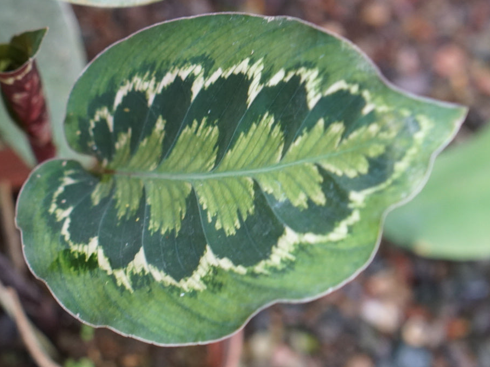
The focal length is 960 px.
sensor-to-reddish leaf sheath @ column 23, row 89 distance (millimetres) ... 286
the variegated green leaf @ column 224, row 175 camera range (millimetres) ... 291
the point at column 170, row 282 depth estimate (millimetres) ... 280
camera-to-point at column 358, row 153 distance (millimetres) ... 279
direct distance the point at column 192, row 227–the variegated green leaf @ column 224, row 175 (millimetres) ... 19
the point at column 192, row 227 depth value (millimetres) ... 288
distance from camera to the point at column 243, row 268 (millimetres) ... 278
